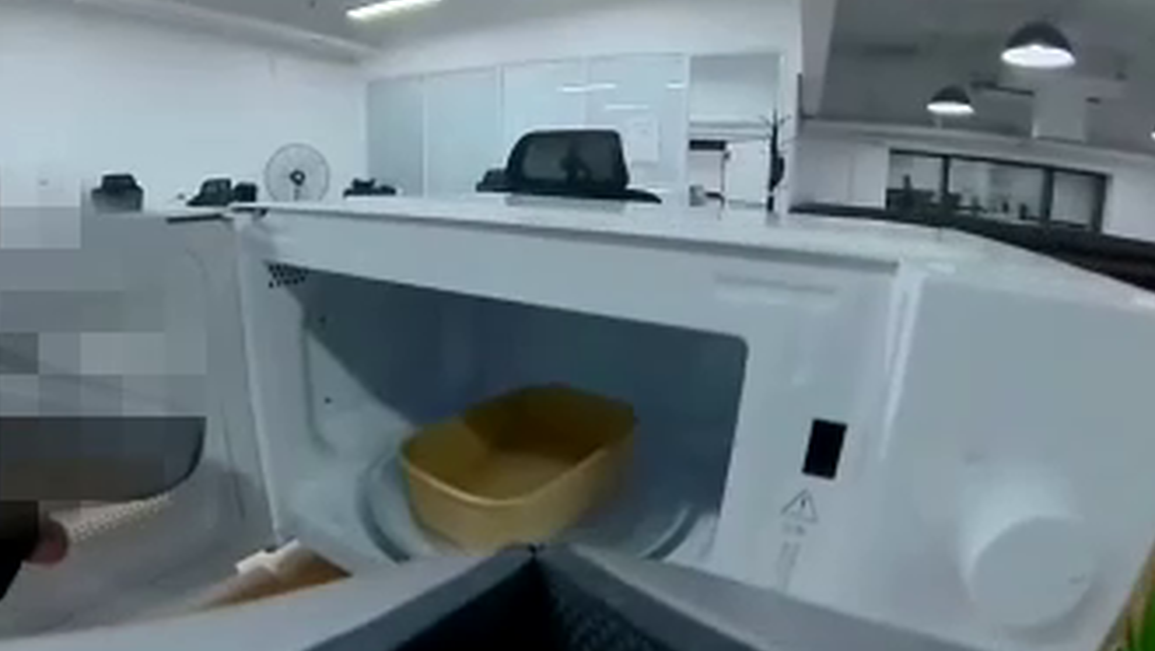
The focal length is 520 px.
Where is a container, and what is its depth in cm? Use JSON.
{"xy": [512, 460], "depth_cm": 41.1}
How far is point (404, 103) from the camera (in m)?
6.11
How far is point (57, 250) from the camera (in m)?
0.21
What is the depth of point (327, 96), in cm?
606.9
